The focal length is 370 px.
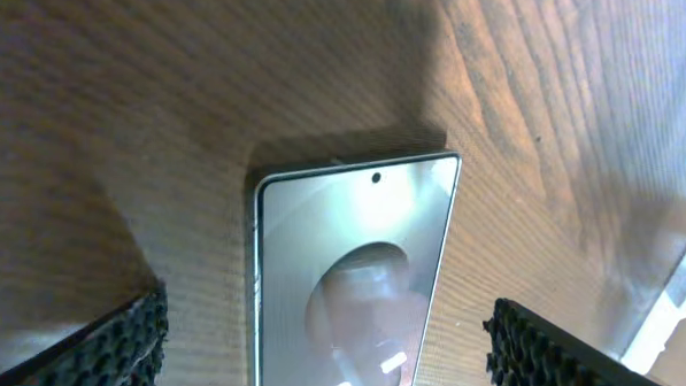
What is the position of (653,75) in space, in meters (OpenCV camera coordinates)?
(0.202, -0.077, 0.243)

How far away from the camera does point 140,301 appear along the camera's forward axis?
87mm

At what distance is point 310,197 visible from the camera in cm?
10.5

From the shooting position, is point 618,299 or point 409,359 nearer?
point 409,359

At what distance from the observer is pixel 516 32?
0.146m

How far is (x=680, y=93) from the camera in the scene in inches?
11.34

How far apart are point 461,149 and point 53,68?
0.132 m

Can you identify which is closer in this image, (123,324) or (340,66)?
(123,324)

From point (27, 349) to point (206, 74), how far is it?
0.248ft

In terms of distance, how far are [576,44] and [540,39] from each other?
0.032 metres

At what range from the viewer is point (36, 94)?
0.227 ft

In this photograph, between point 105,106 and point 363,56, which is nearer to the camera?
point 105,106

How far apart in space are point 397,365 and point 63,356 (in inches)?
5.14

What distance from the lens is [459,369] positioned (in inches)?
9.04

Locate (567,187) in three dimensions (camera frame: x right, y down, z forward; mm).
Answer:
(135, -3, 227)

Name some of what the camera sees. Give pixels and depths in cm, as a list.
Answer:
- phone (351, 280): 12.7 cm

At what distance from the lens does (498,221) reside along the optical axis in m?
0.191

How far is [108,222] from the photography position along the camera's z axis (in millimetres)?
84
